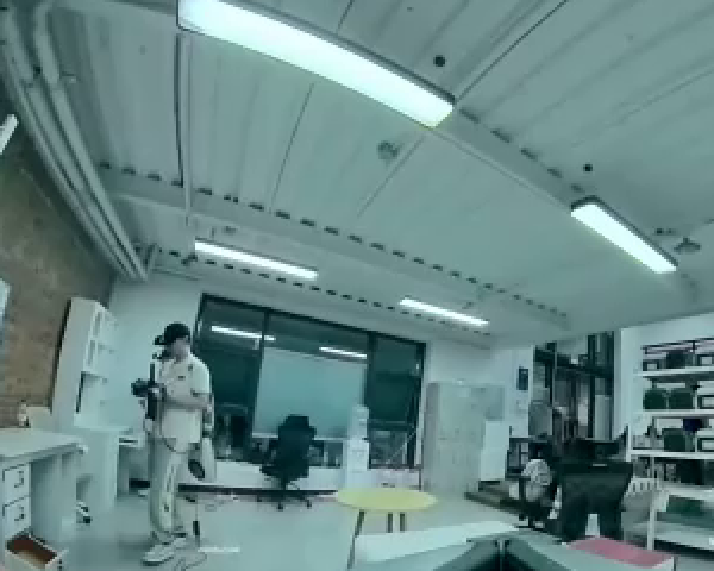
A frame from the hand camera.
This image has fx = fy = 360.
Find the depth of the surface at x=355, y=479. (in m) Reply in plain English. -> Looking through the camera, the surface at x=355, y=479 is about 4.606 metres away.
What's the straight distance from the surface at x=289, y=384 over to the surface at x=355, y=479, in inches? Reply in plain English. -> The surface at x=289, y=384 and the surface at x=355, y=479 sit about 62.5 inches from each other.
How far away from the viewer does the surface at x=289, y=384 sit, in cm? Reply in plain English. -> The estimated depth of the surface at x=289, y=384 from the camera is 501.4 centimetres.
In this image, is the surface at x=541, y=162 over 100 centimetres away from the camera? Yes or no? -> Yes
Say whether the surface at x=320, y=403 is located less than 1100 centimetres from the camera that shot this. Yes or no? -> Yes
